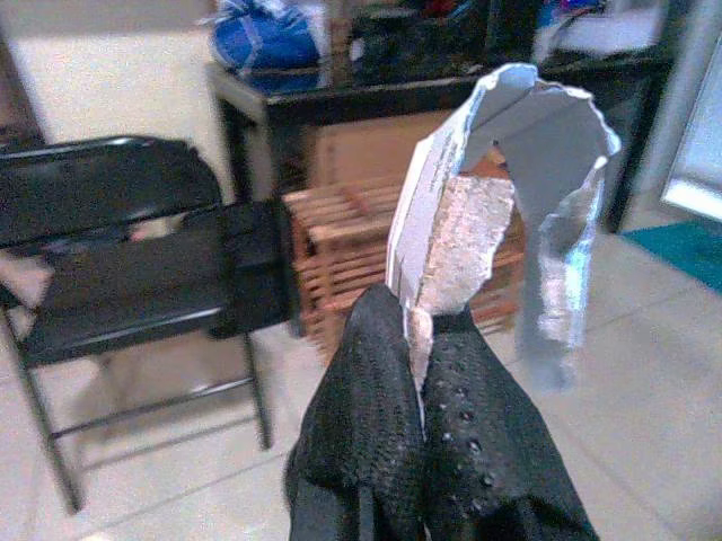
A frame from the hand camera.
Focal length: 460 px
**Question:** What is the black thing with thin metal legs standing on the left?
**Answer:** It is a black folding chair.

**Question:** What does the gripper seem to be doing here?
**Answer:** Holding up a torn scrap

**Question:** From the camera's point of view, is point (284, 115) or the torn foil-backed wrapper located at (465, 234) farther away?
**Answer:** From the camera's viewpoint, the farther of the torn foil-backed wrapper located at (465, 234) and point (284, 115) is point (284, 115).

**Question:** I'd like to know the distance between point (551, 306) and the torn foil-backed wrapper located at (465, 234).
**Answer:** The 3D distance between point (551, 306) and the torn foil-backed wrapper located at (465, 234) comes to 21 mm.

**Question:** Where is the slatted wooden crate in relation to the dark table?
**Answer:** Under the table

